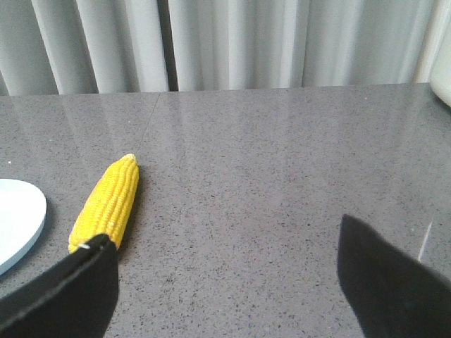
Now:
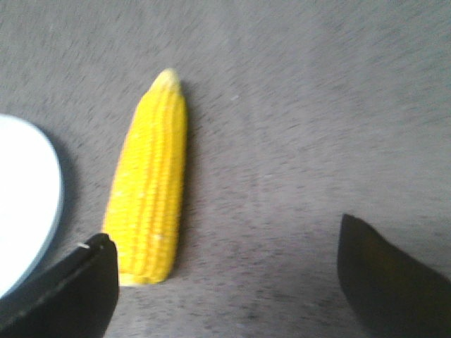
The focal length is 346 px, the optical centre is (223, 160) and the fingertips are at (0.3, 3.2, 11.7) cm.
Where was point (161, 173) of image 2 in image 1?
[119, 195]
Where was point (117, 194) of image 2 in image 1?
[89, 204]
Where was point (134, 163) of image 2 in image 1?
[103, 188]
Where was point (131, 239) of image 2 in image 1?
[95, 222]
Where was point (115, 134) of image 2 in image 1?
[87, 193]
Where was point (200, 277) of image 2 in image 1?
[136, 263]
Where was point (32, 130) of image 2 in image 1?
[30, 186]
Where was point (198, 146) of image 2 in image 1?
[145, 196]
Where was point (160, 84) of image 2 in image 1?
[124, 158]
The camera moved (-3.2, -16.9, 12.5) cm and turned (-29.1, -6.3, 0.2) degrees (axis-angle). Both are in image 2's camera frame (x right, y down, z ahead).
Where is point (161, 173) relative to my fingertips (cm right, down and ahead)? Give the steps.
Match in image 1: (119, 195)
Lens distortion: small
Corrected for the turn = (119, 195) rotated by (29.1, 6.3, -0.2) degrees = (153, 13)
Shift in y = 13 - 173 = -160 px
Pixels from centre = 13 - 160 = -147 px
Depth = (focal length * move down - pixels from centre * move ahead) / shift = (346 * (-16.9) - (-147) * 12.5) / (-160) = (-5847.4 - (-1837.5)) / (-160) = -4009.9 / (-160) = 25.1 cm
Right of the camera = (x - centre x) * depth / focal length = (161 - 223) * 25.1 / 346 = -4.5 cm
Down from the camera = (y - centre y) * depth / focal length = (173 - 160) * 25.1 / 346 = 0.9 cm
Offset = (right, down, depth) - fingertips = (-4.5, 0.9, 25.1) - (0.3, 3.2, 11.7) = (-4.8, -2.3, 13.4) cm
Would closing now pinch that exact spot? no
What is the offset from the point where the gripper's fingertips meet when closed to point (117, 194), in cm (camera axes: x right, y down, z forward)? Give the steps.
Match in image 1: (89, 204)
Lens distortion: small
Corrected for the turn = (89, 204) rotated by (29.1, 6.3, -0.2) degrees = (124, 23)
Shift in y = 23 - 194 = -171 px
Pixels from centre = 23 - 160 = -137 px
Depth = (focal length * move down - pixels from centre * move ahead) / shift = (346 * (-16.9) - (-137) * 12.5) / (-171) = (-5847.4 - (-1712.5)) / (-171) = -4134.9 / (-171) = 24.2 cm
Right of the camera = (x - centre x) * depth / focal length = (117 - 223) * 24.2 / 346 = -7.4 cm
Down from the camera = (y - centre y) * depth / focal length = (194 - 160) * 24.2 / 346 = 2.4 cm
Offset = (right, down, depth) - fingertips = (-7.4, 2.4, 24.2) - (0.3, 3.2, 11.7) = (-7.7, -0.8, 12.5) cm
Would closing now pinch that exact spot? no
